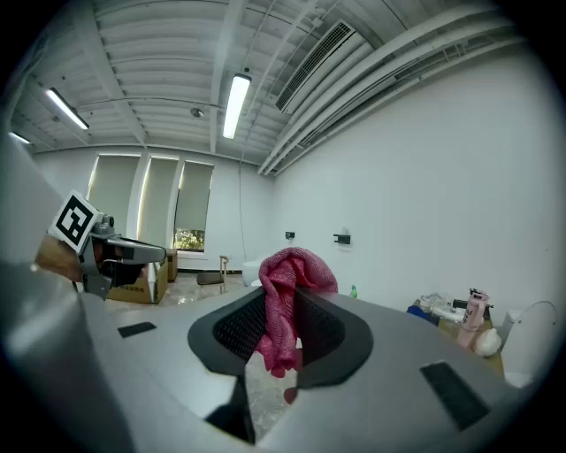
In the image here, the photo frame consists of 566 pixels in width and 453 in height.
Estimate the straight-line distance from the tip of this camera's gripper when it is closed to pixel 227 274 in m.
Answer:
3.198

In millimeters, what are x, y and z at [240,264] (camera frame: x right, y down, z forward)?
(-1019, 960, 2993)

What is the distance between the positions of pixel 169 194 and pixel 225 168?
56.07 inches

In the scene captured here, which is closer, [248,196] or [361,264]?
[361,264]

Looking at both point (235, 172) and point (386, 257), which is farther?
point (235, 172)

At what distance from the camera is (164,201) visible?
2.329 meters

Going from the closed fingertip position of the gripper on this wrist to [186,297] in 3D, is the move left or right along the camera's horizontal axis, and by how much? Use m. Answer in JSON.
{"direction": "left", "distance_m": 1.402}

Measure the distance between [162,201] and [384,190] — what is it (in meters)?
3.787

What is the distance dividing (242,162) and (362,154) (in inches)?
108.44

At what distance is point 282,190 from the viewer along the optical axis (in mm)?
2915

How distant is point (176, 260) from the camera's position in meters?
2.203

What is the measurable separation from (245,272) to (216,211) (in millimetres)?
1510

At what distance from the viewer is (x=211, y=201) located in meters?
2.765

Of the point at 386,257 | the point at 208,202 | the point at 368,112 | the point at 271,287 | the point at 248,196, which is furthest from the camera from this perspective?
the point at 248,196

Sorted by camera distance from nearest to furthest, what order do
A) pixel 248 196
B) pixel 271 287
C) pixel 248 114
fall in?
pixel 271 287, pixel 248 114, pixel 248 196

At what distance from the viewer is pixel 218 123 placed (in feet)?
6.237

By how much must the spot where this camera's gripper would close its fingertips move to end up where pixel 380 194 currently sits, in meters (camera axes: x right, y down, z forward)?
(0.867, -0.321, 0.925)

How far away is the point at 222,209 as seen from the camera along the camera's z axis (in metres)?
2.858

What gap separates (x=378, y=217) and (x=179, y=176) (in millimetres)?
3640

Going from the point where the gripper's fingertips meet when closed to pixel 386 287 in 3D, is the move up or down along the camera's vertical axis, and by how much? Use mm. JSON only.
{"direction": "down", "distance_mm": 481}

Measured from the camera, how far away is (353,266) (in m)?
1.231

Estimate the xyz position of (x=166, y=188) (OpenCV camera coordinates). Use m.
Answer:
(-2.603, -0.781, 2.352)

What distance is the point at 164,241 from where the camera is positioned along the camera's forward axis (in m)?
2.317

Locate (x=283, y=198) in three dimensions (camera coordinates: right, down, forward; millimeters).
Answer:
(-20, -547, 2827)

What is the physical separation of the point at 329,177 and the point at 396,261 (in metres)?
1.240

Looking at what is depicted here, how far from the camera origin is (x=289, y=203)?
255.9 centimetres

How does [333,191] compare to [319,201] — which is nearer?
[333,191]
